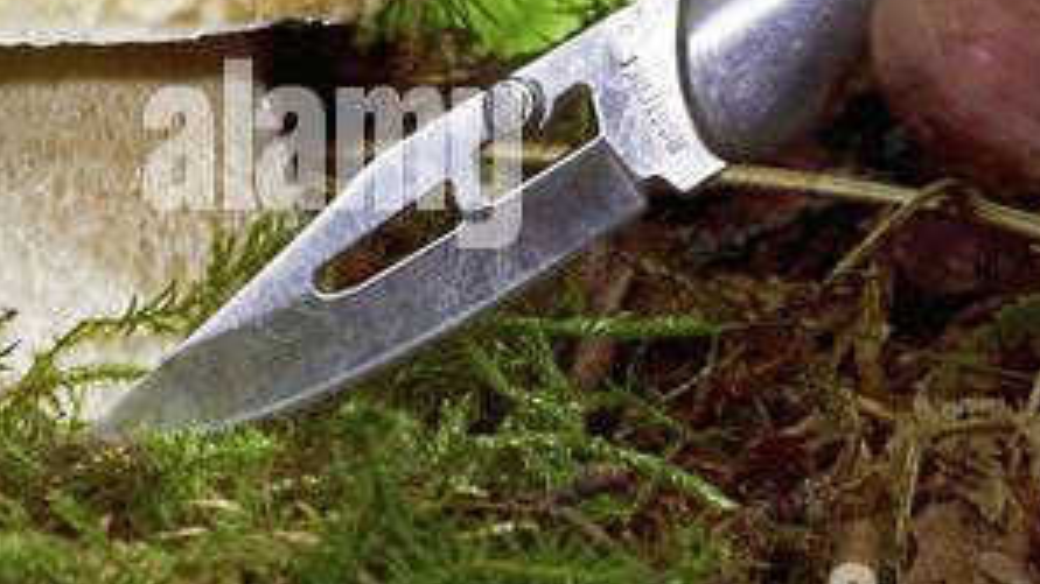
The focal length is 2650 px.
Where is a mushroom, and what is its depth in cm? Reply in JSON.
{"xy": [64, 5], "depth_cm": 21.5}
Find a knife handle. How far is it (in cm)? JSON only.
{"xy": [800, 12], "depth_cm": 21.4}
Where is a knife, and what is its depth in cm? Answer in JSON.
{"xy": [639, 148], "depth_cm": 21.6}
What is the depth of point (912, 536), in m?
0.217
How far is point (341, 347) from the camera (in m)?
0.217
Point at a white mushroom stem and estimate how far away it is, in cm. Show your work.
Position in the image: (75, 194)
Edge pixels: (1, 379), (176, 47)
Size in the image = √((176 − 1)² + (379 − 47)²) = 375 px
Real size ≈ 3.4 cm
Distance = focal length × real size ÷ size in the image = 2650 × 3.4 ÷ 375 = 24.0 cm
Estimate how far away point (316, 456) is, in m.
0.217
